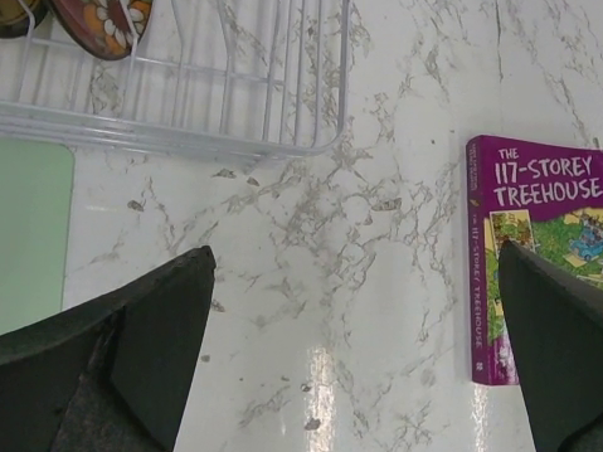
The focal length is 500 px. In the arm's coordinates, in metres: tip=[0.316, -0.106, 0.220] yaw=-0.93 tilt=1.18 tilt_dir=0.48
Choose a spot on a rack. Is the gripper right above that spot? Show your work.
Rack: pixel (233, 76)
Where the gripper would land: (251, 302)
Gap right in the picture ≈ -0.023 m
Gap up in the picture ≈ 0.161 m
Picture right, in the arm's axes = (cos(yaw), sin(yaw)) = (cos(-0.93), sin(-0.93)) = (0.598, -0.802)
Picture up, in the arm's axes = (-sin(yaw), cos(yaw)) = (0.802, 0.598)
Move = gap right × picture right + gap up × picture up = -0.023 × (0.598, -0.802) + 0.161 × (0.802, 0.598) = (0.115, 0.115) m
Target = tip + move = (0.316, -0.106) + (0.115, 0.115) = (0.431, 0.009) m
Distance to move = √(0.115² + 0.115²) = 0.163 m
Lined up (within 0.02 m)? 0.163 ≥ 0.02, so no
